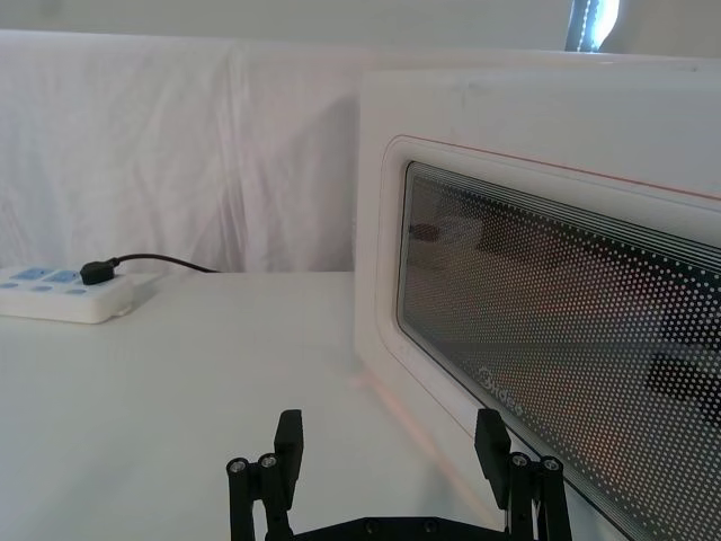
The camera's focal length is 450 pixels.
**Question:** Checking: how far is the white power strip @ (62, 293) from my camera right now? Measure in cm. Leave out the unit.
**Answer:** 48.1

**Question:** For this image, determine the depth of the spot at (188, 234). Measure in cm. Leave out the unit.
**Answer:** 65.8

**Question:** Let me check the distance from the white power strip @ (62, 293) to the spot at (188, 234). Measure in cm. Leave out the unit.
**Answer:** 20.5

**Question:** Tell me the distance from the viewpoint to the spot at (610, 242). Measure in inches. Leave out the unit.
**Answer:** 6.8

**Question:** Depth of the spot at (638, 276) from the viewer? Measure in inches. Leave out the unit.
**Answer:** 6.5

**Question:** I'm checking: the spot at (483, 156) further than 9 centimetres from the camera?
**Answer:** Yep

